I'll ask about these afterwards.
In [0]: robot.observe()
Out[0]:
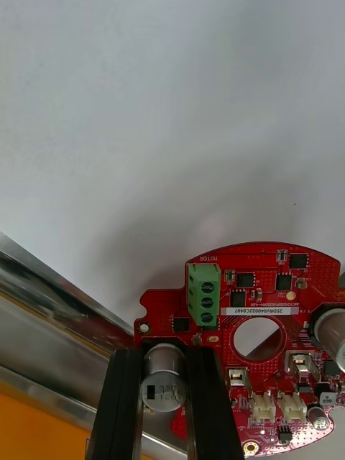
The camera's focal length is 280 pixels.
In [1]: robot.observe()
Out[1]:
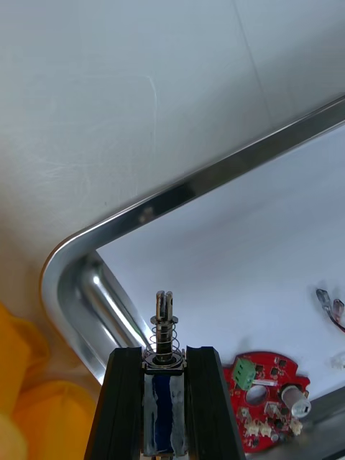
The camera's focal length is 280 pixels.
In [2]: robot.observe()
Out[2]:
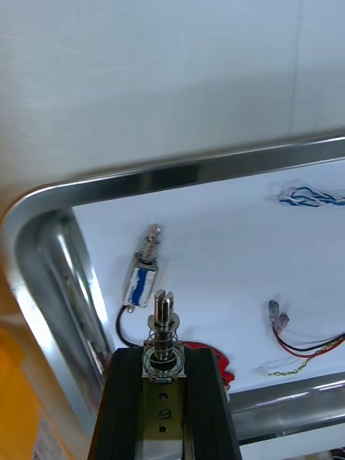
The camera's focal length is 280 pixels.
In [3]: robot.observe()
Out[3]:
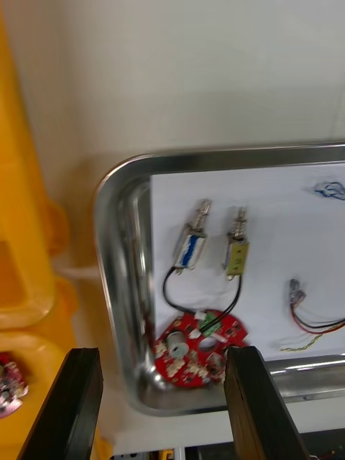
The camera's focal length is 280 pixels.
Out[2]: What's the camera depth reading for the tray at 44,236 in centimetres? 15.3cm.
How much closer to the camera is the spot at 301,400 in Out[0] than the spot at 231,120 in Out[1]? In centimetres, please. 4.5cm.
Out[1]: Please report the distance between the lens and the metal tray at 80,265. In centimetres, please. 16.1cm.
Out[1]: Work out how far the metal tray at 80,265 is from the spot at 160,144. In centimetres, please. 8.3cm.
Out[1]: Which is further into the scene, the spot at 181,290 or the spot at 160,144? The spot at 181,290.
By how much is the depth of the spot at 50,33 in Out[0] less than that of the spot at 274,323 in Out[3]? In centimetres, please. 17.7cm.
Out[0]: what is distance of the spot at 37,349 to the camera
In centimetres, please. 13.3cm.
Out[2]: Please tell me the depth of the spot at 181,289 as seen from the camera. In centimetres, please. 19.4cm.
